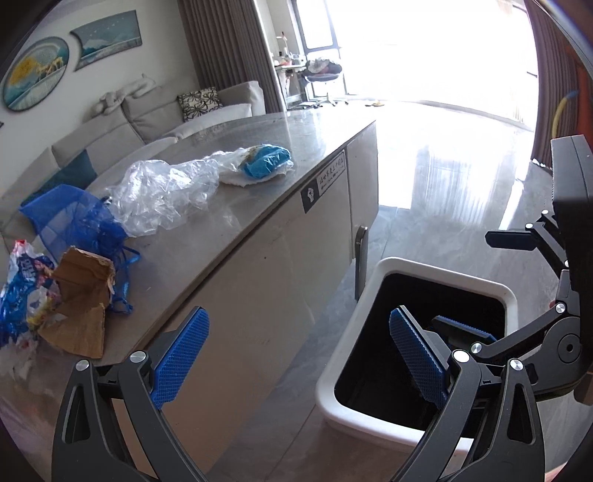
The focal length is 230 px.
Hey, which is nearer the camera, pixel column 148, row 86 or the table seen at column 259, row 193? the table seen at column 259, row 193
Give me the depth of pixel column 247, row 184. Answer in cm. 21.3 centimetres
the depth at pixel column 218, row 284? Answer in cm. 15.4 centimetres
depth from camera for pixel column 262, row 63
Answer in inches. 61.0 inches
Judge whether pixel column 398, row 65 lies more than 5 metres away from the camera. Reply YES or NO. NO
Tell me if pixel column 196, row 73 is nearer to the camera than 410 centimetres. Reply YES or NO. YES
